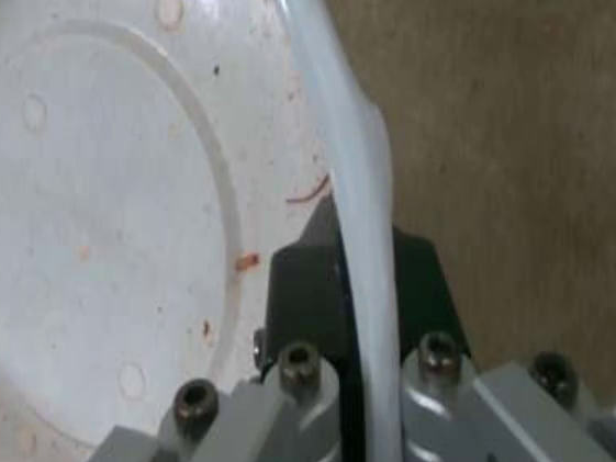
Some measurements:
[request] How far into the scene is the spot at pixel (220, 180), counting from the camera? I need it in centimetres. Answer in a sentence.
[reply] The camera is separated from the spot at pixel (220, 180) by 18.2 centimetres.
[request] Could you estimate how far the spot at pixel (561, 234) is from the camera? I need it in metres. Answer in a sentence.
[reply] From the viewpoint of this photo, the spot at pixel (561, 234) is 0.714 metres away.
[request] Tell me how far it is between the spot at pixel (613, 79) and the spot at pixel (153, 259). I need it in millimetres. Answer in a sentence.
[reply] A string stretched from the spot at pixel (613, 79) to the spot at pixel (153, 259) would measure 643 millimetres.
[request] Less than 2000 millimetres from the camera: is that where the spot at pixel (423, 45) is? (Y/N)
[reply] Y
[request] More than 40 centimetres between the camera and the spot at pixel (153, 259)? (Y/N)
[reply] N
